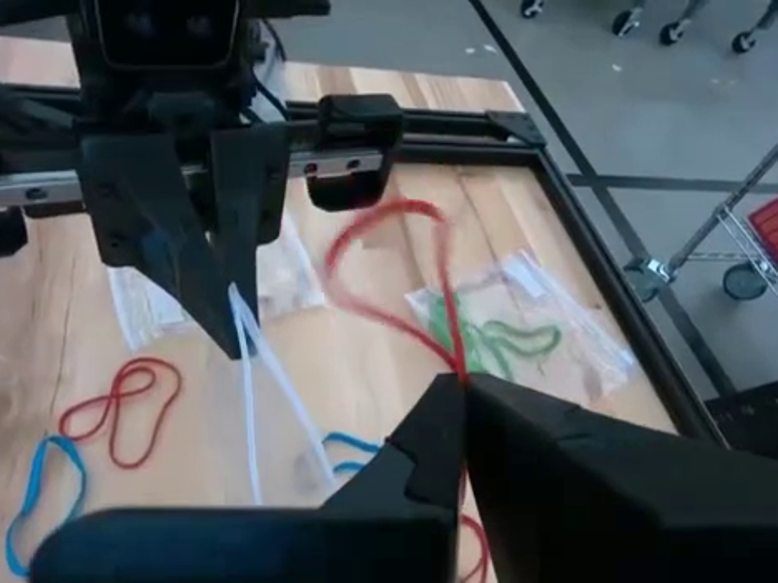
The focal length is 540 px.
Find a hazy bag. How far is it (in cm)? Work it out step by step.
Position in the image: (539, 342)
Edges: (464, 280), (594, 400)
Span in the image = sqrt((594 - 464)^2 + (400 - 280)^2) = 177 px
True span ≈ 15.3 cm
Distance from the camera = focal length * true span / span in the image = 540 * 15.3 / 177 = 46.7 cm
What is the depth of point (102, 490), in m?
0.320
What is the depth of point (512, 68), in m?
2.435
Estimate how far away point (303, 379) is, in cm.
39.7
